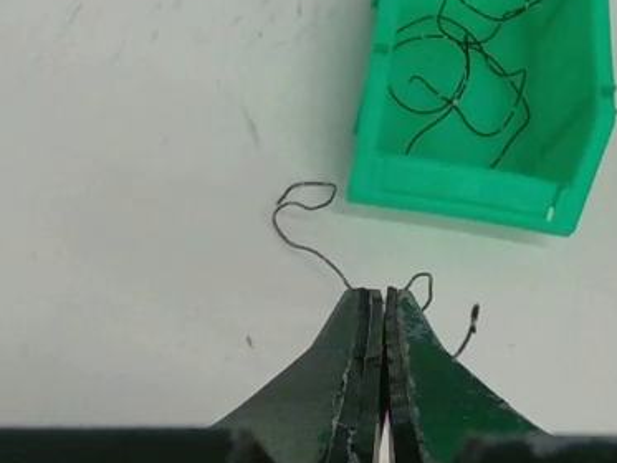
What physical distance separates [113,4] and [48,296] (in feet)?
0.589

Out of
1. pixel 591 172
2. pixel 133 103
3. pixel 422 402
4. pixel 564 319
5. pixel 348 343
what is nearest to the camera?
pixel 422 402

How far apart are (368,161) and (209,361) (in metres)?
0.124

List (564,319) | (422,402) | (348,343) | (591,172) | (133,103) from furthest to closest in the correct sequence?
1. (133,103)
2. (564,319)
3. (591,172)
4. (348,343)
5. (422,402)

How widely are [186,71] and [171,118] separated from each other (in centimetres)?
3.1

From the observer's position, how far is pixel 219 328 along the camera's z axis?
364 mm

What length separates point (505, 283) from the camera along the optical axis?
38.1cm

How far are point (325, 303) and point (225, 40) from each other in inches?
6.67

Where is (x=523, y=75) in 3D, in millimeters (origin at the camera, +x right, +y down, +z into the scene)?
(124, -90, 402)

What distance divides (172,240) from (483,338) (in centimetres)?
16.9

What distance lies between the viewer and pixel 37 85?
410mm

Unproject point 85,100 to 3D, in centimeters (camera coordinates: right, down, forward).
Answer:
(-12.1, -7.2, 40.8)

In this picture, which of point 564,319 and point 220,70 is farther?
point 220,70

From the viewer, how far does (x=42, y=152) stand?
0.394m

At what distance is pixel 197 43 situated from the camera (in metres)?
0.426

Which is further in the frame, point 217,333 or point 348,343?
point 217,333

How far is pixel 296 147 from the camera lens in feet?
1.326

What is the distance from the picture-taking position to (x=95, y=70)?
0.416m

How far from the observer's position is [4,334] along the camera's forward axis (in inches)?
14.04

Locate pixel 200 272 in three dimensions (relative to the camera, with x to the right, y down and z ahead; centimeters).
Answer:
(-5.3, 2.0, 37.4)

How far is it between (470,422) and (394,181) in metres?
0.284

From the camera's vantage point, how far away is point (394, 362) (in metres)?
0.100

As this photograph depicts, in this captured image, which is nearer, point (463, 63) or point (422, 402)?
point (422, 402)
